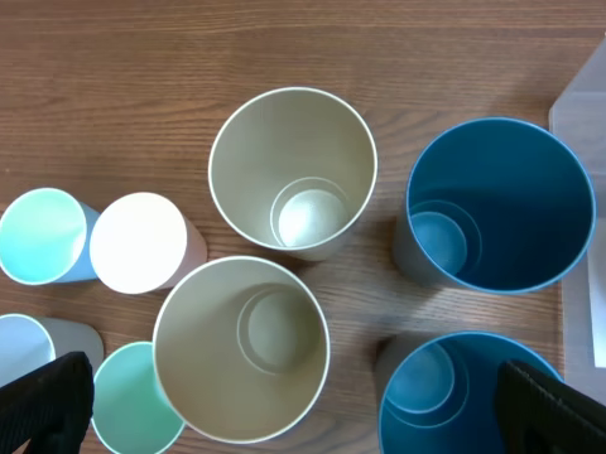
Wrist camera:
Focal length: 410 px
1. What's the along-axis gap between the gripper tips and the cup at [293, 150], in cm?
Estimated 22.9 centimeters.
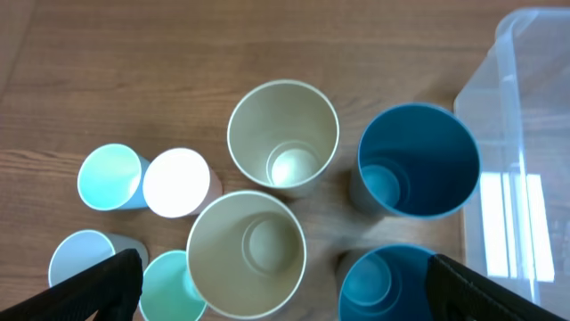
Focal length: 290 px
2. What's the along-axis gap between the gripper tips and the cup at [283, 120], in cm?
Estimated 23.1 centimeters.
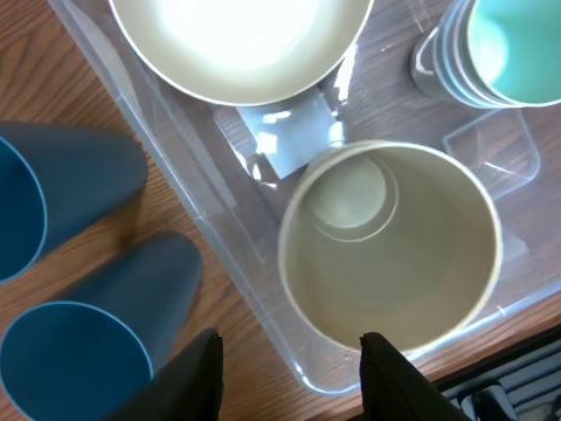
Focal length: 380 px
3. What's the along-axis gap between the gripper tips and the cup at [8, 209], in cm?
Estimated 17.0 centimeters.
